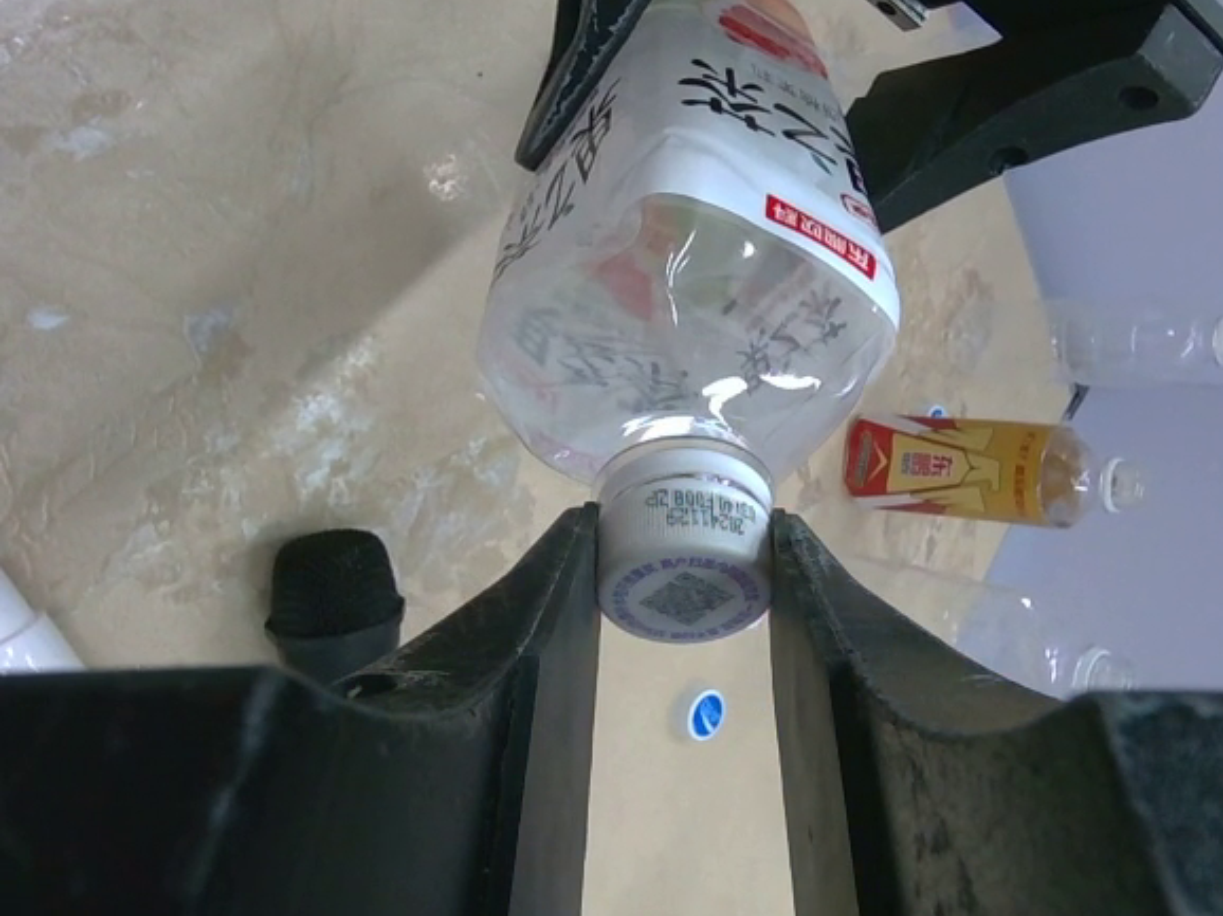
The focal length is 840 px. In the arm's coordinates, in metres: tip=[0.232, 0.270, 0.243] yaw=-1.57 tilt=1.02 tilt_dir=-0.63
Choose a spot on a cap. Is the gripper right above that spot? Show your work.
Cap: at (684, 534)
Where the gripper would land: (685, 531)
Offset right in the picture ~ -0.012 m
Offset up in the picture ~ 0.004 m
Picture right, in the arm's axes = (cos(yaw), sin(yaw)) = (cos(-1.57), sin(-1.57)) = (0.001, -1.000)
Picture up, in the arm's axes = (-sin(yaw), cos(yaw)) = (1.000, 0.001)
Move = offset right * picture right + offset up * picture up = -0.012 * (0.001, -1.000) + 0.004 * (1.000, 0.001) = (0.004, 0.012) m
New position = tip + move = (0.232, 0.270) + (0.004, 0.012) = (0.236, 0.282) m
Distance to move = sqrt(0.004**2 + 0.012**2) = 0.013 m
Lined up (within 0.02 m)? 0.013 < 0.02, so yes
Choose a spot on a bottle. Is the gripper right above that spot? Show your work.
Bottle: at (1023, 472)
Where the gripper would land: (685, 531)
Offset right in the picture ~ 0.368 m
Offset up in the picture ~ -0.043 m (measured in the arm's xy plane; from this camera angle, the point appears above the landing spot)
Picture right, in the arm's axes = (cos(yaw), sin(yaw)) = (cos(-1.57), sin(-1.57)) = (0.001, -1.000)
Picture up, in the arm's axes = (-sin(yaw), cos(yaw)) = (1.000, 0.001)
Move = offset right * picture right + offset up * picture up = 0.368 * (0.001, -1.000) + (-0.043) * (1.000, 0.001) = (-0.043, -0.368) m
New position = tip + move = (0.232, 0.270) + (-0.043, -0.368) = (0.189, -0.098) m
Distance to move = sqrt((-0.043)**2 + (-0.368)**2) = 0.371 m
Lined up (within 0.02 m)? 0.371 >= 0.02, so no
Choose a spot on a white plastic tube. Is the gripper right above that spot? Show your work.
White plastic tube: at (34, 646)
Where the gripper would land: (685, 531)
Offset right in the picture ~ -0.077 m
Offset up in the picture ~ -0.060 m
Picture right, in the arm's axes = (cos(yaw), sin(yaw)) = (cos(-1.57), sin(-1.57)) = (0.001, -1.000)
Picture up, in the arm's axes = (-sin(yaw), cos(yaw)) = (1.000, 0.001)
Move = offset right * picture right + offset up * picture up = -0.077 * (0.001, -1.000) + (-0.060) * (1.000, 0.001) = (-0.060, 0.077) m
New position = tip + move = (0.232, 0.270) + (-0.060, 0.077) = (0.172, 0.347) m
Distance to move = sqrt((-0.060)**2 + 0.077**2) = 0.098 m
Lined up (within 0.02 m)? 0.098 >= 0.02, so no
